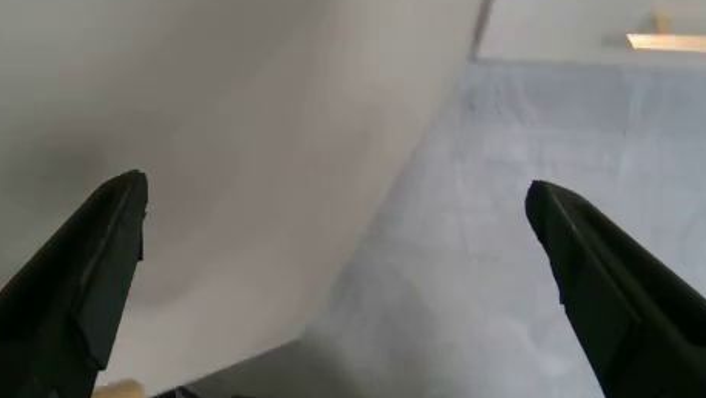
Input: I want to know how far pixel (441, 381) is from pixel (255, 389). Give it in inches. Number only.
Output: 10.2
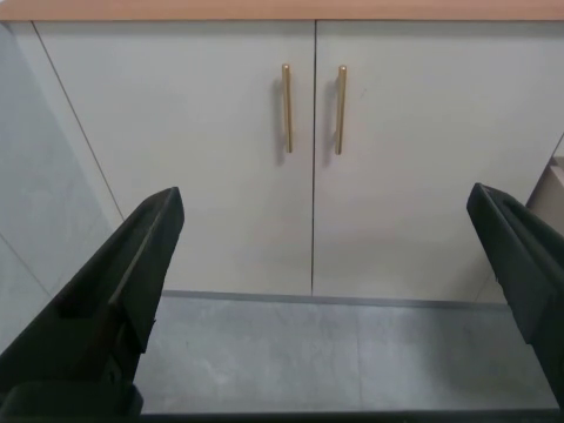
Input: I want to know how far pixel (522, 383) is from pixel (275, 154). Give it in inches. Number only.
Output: 32.0
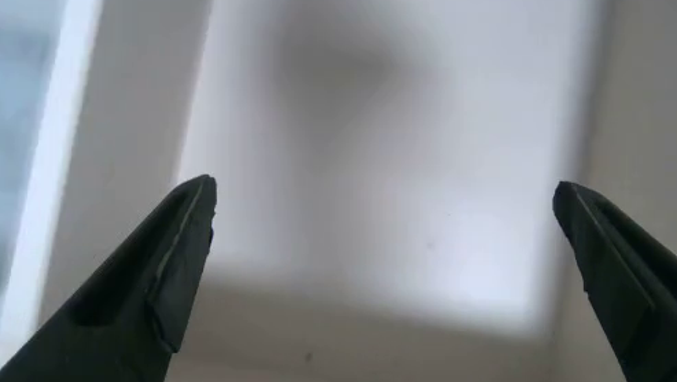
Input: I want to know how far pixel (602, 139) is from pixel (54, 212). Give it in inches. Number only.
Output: 13.9
